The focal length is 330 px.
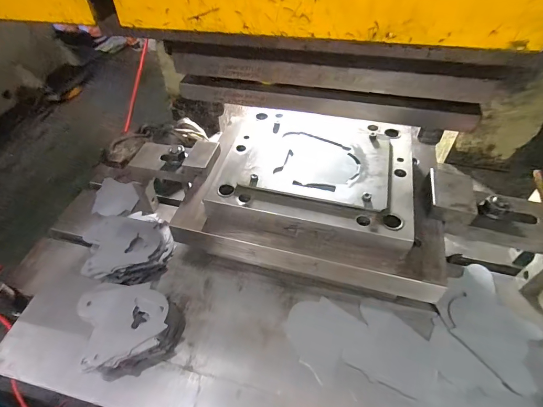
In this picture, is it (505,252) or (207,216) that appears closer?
(207,216)

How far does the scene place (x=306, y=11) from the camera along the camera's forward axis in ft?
0.70

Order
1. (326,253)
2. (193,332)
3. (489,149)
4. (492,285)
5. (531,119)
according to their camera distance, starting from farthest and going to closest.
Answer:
1. (489,149)
2. (531,119)
3. (492,285)
4. (193,332)
5. (326,253)

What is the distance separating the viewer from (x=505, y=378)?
1.796 ft

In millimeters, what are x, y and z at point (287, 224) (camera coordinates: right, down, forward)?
(24, 34, 527)

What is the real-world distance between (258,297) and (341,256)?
0.658 ft

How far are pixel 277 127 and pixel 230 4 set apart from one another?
43.9 cm

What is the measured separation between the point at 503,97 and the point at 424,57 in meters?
0.62

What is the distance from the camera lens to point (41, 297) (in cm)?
63.2

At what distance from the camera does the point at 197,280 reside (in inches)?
25.62

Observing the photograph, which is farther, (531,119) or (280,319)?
(531,119)

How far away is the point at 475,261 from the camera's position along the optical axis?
2.311ft

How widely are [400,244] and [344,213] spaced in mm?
88

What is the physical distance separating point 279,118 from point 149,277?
0.41 m

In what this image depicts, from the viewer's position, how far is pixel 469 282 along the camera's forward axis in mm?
664

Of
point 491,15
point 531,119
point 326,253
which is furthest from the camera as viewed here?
point 531,119

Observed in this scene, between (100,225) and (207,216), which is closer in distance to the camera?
(207,216)

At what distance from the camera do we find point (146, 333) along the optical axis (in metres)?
0.52

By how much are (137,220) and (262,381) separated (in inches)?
15.20

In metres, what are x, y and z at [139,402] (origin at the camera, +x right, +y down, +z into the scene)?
(-0.209, 0.314, 0.511)

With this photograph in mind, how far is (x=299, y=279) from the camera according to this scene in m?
0.65

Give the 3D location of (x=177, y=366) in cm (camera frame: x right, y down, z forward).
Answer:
(-15.9, 27.3, 54.6)

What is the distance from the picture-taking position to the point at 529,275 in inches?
25.16
